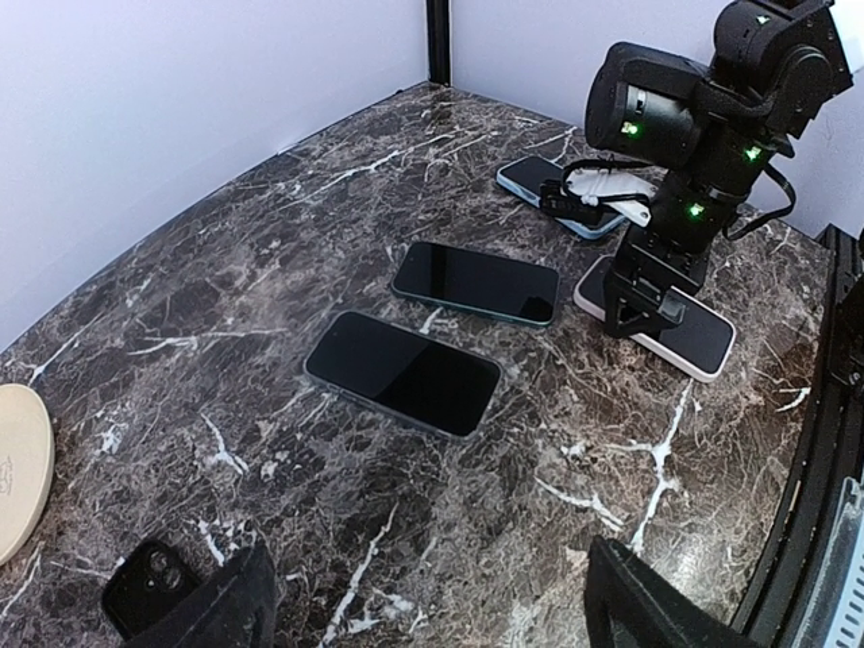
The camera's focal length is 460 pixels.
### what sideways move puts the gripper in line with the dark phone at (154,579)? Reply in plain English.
Probably 0.19 meters left.

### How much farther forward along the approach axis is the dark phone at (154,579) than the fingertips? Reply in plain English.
Roughly 0.10 meters.

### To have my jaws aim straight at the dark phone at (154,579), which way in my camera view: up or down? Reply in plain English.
That's a move down.

